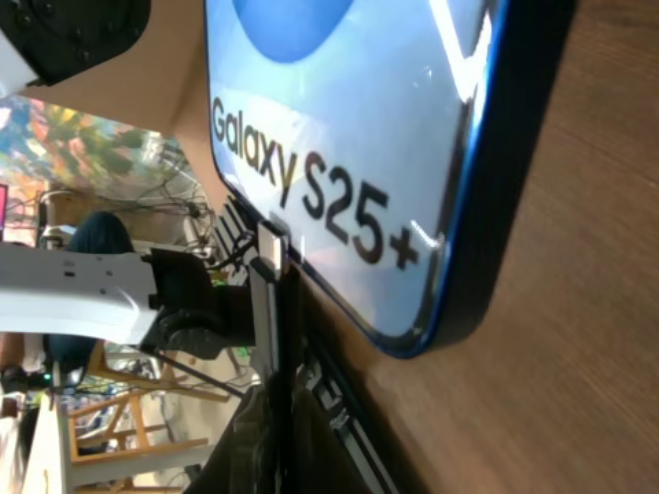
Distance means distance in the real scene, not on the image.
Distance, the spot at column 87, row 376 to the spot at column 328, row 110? about 77.8 inches
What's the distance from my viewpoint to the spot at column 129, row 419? about 113.5 inches
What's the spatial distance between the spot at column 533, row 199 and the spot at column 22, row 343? about 66.9 inches
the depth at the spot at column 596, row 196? about 10.9 inches
